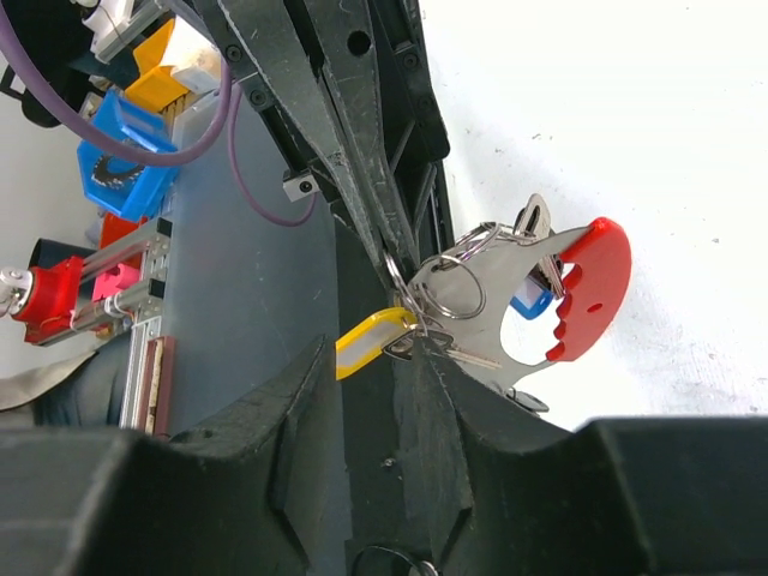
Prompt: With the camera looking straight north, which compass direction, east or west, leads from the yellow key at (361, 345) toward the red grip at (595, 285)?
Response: east

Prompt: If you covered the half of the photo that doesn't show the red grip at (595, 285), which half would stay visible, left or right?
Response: right

